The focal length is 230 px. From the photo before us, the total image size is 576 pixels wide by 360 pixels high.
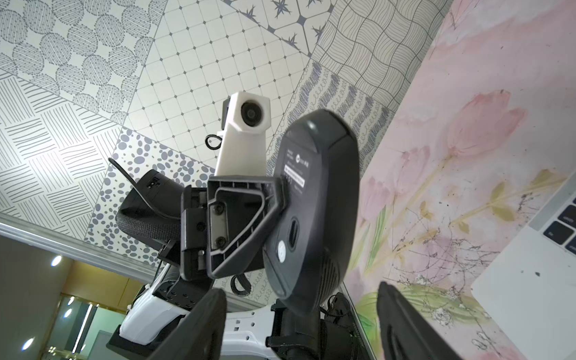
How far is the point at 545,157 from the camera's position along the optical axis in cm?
24.5

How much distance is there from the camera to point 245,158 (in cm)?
20.4

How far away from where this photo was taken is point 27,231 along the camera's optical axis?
61.0cm

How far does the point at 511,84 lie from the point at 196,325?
45.8cm

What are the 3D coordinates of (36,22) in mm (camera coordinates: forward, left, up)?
(493, 527, 310)

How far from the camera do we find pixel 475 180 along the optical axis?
312 mm

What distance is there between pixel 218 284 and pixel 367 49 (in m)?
0.746

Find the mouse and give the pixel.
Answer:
(315, 197)

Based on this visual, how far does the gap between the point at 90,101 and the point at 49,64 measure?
9.8 cm

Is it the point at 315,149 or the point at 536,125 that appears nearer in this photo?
the point at 315,149

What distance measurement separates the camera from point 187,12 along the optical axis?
0.512 meters

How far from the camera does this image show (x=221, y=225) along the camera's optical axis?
0.164 m

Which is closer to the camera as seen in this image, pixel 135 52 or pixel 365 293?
pixel 365 293

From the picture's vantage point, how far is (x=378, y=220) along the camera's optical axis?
482 mm

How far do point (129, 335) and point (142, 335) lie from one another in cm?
2.3

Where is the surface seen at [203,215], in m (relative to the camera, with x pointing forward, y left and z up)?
(0.186, 0.066, -0.025)

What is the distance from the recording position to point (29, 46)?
505 mm

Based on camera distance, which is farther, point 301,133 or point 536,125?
point 536,125
